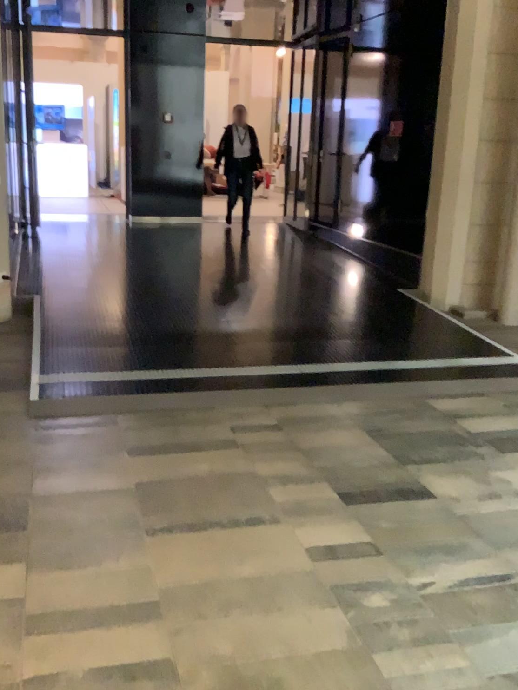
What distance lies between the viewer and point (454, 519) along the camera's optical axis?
128 inches

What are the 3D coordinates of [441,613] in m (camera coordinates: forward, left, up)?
(2.59, -0.63, -0.92)

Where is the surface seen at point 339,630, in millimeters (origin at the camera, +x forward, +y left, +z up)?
(2478, -266, -946)

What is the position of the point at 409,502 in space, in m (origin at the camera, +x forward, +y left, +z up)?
(3.40, -0.68, -0.71)

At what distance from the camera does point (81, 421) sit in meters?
4.20

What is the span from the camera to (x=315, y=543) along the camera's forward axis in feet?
9.87

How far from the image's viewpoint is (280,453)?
389 centimetres

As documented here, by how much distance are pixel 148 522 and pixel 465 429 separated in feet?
6.80

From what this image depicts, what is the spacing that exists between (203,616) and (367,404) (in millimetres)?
2404

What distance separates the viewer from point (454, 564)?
2898 mm

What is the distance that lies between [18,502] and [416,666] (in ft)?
5.93

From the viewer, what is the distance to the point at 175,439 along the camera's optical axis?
4.02m

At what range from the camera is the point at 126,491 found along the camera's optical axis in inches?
133

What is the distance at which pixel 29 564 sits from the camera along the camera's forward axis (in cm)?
276

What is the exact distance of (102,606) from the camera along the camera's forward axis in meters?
2.54
